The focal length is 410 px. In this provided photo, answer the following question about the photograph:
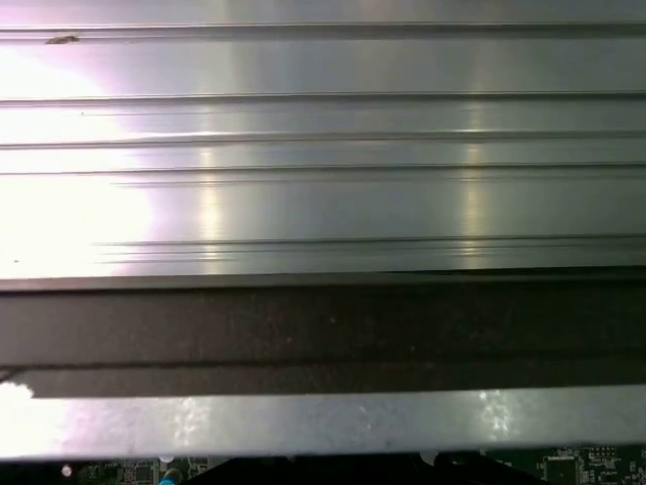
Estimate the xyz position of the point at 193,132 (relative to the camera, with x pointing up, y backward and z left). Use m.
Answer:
(0.061, -0.224, 0.072)

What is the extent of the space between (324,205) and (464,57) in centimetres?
11.4

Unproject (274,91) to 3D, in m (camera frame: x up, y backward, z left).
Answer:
(0.083, -0.225, 0.027)

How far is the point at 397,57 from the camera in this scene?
226 mm

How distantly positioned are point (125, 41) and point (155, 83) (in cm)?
2.9

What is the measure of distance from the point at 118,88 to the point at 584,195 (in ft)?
0.874

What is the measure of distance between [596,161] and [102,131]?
10.87 inches

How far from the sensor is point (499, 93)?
226 millimetres

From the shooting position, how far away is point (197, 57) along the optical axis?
0.224m

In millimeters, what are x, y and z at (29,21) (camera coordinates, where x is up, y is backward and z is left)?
(122, -224, 163)

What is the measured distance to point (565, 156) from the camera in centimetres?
22.6

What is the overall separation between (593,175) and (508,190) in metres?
0.049

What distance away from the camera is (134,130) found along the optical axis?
0.735ft

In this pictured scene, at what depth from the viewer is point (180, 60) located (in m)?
0.224

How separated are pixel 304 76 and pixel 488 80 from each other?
0.337 feet

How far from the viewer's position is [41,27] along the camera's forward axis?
0.224 metres

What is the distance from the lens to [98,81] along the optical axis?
0.735 ft

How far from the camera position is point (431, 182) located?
22.6 centimetres
